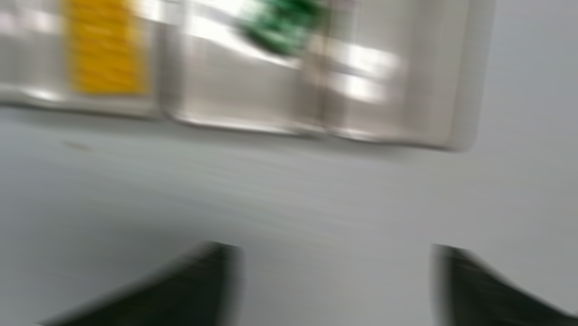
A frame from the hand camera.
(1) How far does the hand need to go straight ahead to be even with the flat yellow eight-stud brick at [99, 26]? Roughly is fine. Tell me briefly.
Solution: 14 cm ahead.
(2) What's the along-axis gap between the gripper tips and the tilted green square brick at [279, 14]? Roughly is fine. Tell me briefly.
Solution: About 18 cm.
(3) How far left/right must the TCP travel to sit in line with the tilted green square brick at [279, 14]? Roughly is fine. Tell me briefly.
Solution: 4 cm to the left to line up with the tilted green square brick at [279, 14].
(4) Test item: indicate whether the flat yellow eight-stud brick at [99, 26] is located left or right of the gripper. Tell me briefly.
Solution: left
